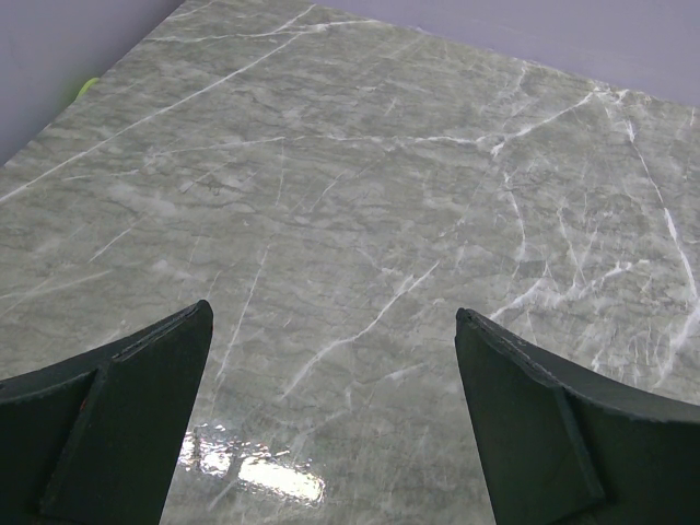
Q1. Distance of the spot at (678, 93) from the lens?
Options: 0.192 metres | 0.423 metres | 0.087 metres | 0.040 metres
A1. 0.423 metres

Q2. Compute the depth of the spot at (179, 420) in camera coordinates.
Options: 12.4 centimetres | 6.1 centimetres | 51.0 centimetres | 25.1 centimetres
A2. 12.4 centimetres

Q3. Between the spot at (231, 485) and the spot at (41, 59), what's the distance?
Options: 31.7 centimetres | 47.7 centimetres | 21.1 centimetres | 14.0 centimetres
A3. 31.7 centimetres

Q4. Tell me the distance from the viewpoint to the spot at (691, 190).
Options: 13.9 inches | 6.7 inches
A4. 13.9 inches

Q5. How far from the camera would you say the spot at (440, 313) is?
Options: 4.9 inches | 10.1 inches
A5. 10.1 inches

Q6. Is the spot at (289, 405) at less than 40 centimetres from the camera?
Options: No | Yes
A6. Yes

